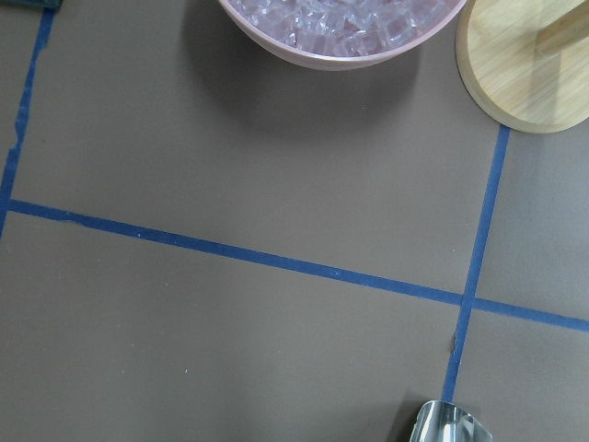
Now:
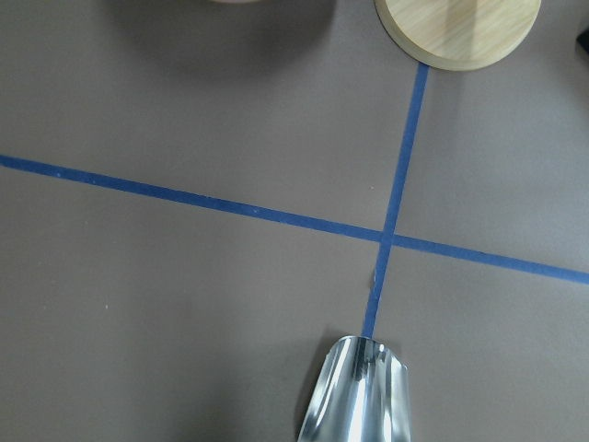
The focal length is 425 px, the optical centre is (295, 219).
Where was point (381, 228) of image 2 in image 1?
[462, 291]
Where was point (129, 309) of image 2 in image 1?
[208, 373]
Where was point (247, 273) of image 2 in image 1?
[328, 337]
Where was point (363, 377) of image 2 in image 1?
out of view
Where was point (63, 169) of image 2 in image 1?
[144, 230]
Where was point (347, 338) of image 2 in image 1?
[430, 403]
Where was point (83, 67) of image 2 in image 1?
[166, 126]
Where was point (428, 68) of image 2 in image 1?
[509, 130]
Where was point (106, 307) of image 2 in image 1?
[185, 371]
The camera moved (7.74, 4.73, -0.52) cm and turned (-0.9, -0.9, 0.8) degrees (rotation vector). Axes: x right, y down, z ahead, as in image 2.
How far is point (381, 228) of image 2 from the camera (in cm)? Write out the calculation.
Same point in image 1: (462, 291)
Lens distortion: small
Without the rotation = (462, 291) rotated by (0.9, 0.9, -0.8) degrees = (470, 282)
Shift in x = 470 − 381 = 89 px
Pixels from centre = 470 − 295 = 175 px
Depth = (focal length × move right − pixels from centre × move ahead) / shift = (425 × 7.74 − 175 × (-0.52)) / 89 = (3289.5 − (-91)) / 89 = 3380.5 / 89 = 38.0 cm
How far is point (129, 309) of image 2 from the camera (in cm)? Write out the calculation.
Same point in image 1: (208, 373)
Lens distortion: small
Without the rotation = (208, 373) rotated by (0.9, 0.9, -0.8) degrees = (217, 366)
Shift in x = 217 − 129 = 88 px
Pixels from centre = 217 − 295 = -78 px
Depth = (focal length × move right − pixels from centre × move ahead) / shift = (425 × 7.74 − (-78) × (-0.52)) / 88 = (3289.5 − 40.56) / 88 = 3248.94 / 88 = 36.9 cm
